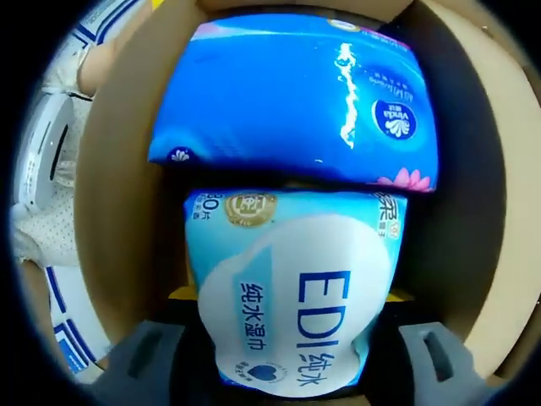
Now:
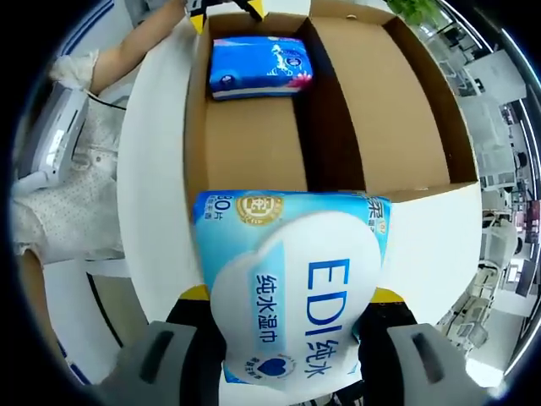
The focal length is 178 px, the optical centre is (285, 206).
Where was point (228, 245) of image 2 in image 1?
moved
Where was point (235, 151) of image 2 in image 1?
hidden
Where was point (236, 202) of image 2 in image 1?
moved
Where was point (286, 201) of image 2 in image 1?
moved
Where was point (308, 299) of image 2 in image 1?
moved
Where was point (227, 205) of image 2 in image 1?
moved
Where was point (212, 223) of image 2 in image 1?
moved
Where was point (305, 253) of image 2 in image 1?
moved
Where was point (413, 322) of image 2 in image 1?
on the gripper
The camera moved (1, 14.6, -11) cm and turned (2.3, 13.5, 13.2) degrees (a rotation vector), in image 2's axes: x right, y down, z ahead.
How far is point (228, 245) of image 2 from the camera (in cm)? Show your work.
Match in image 1: it moved, so can't triangulate
Depth ≈ 6.1 cm
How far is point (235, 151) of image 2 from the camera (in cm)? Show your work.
Match in image 1: hidden, so can't triangulate
Depth ≈ 21.7 cm
